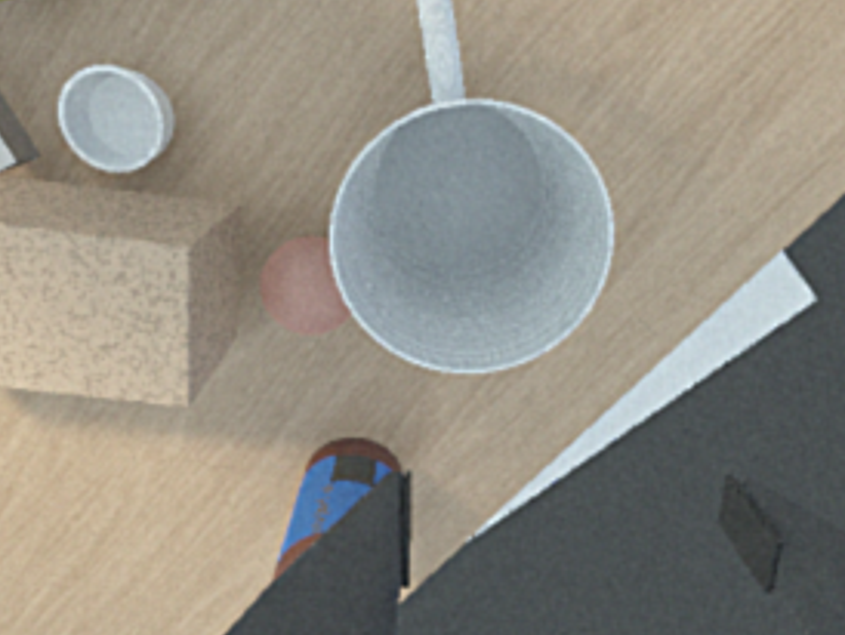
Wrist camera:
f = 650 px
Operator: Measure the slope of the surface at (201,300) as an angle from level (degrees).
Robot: 89
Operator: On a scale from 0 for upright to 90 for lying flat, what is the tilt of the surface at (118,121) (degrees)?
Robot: 90
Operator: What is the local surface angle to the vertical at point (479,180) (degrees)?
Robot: 90
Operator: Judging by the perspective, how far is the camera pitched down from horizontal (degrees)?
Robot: 68
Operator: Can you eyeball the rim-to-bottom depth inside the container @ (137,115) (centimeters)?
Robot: 1.6
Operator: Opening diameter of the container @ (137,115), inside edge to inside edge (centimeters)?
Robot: 3.8
